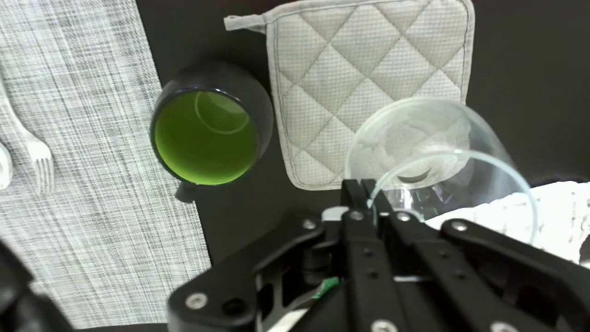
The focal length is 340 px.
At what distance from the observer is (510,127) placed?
39.0 cm

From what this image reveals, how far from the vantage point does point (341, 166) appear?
40.4 cm

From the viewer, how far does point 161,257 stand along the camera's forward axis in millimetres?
456

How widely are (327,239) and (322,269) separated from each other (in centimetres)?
1.2

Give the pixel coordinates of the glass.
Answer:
(424, 138)

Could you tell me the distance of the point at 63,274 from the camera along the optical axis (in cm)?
45.8

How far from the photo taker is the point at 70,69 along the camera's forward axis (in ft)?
1.127

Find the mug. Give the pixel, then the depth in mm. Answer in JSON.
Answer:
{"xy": [210, 133], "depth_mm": 361}

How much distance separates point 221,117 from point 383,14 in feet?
0.637

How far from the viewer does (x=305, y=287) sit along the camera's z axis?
12.2 centimetres

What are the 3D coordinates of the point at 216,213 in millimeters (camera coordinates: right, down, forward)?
(-103, 60, 430)

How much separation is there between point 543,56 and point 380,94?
0.172 metres

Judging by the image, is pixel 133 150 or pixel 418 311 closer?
pixel 418 311

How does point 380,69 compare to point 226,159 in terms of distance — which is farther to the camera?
point 380,69

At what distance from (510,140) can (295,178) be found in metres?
0.257

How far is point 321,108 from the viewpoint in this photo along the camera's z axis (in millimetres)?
369

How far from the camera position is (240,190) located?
415 mm

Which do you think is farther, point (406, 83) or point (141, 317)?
point (141, 317)

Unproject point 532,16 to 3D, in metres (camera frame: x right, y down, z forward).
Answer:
(0.234, -0.150, 0.337)
